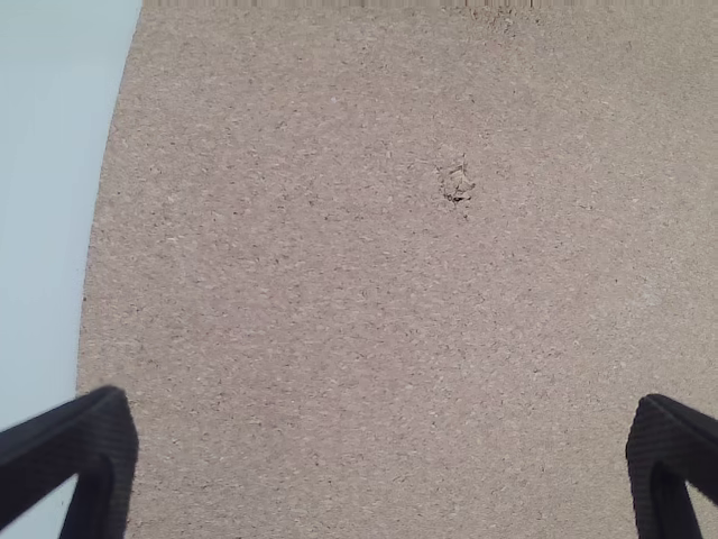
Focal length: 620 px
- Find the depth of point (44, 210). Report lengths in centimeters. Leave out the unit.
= 17.9
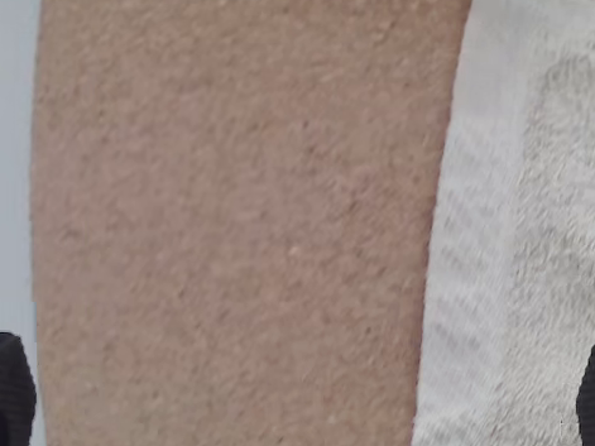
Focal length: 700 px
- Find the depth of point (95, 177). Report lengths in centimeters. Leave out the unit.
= 15.9
